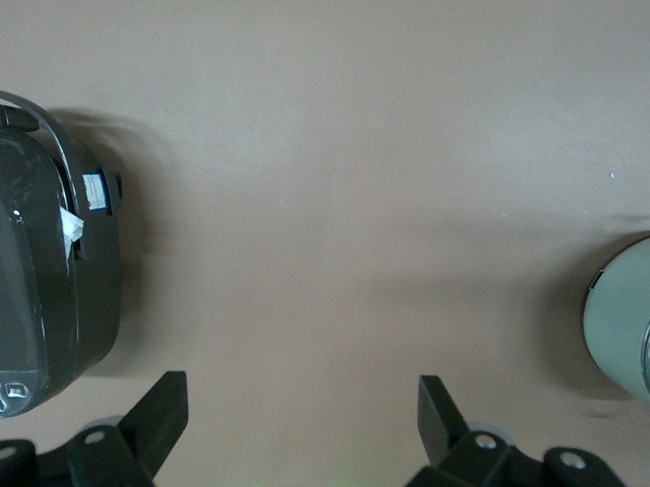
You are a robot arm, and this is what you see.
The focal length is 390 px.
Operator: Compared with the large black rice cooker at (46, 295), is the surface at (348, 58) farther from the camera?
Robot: Yes
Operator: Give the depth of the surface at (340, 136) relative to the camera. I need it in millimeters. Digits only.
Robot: 565
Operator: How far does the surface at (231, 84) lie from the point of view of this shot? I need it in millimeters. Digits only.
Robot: 558
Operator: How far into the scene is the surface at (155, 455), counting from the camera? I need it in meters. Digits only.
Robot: 0.13
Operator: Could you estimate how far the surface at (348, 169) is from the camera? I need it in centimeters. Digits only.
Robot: 57
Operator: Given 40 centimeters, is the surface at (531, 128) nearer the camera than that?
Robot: No
